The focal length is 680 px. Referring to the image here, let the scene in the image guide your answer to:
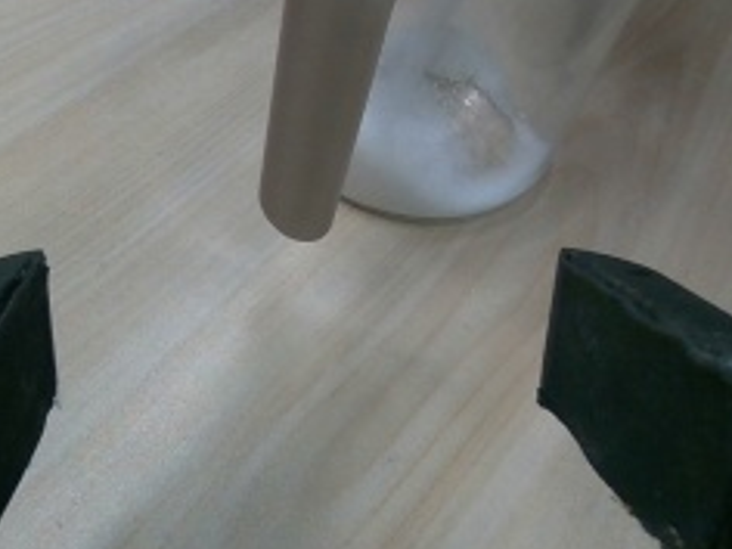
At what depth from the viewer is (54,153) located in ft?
0.579

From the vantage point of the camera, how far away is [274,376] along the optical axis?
0.151 meters

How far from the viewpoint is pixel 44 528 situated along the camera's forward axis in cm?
12.3

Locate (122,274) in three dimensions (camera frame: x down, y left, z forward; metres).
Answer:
(0.000, 0.060, 0.159)

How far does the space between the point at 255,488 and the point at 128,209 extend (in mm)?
80

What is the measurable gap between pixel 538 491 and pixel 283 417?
5.4 centimetres

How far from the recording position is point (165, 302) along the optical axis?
157 millimetres

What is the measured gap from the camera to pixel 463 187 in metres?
0.178

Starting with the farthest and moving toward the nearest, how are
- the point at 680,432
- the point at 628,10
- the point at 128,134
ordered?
the point at 128,134, the point at 628,10, the point at 680,432

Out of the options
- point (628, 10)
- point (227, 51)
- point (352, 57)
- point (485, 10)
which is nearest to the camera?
point (352, 57)

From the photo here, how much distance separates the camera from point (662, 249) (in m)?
0.196

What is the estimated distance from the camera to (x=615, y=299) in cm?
8.7

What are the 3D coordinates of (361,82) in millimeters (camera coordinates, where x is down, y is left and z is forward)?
(-33, 1, 115)

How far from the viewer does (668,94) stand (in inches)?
9.38

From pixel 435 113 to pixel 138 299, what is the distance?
8.2cm

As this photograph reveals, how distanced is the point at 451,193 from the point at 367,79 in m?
0.068

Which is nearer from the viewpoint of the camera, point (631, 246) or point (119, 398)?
point (119, 398)

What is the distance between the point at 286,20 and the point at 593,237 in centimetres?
11.5

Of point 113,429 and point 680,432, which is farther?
point 113,429

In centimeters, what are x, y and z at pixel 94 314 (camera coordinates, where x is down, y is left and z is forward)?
(1.0, 6.4, 15.1)

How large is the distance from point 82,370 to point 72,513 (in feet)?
0.102

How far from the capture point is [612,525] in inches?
5.83

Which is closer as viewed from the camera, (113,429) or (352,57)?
(352,57)
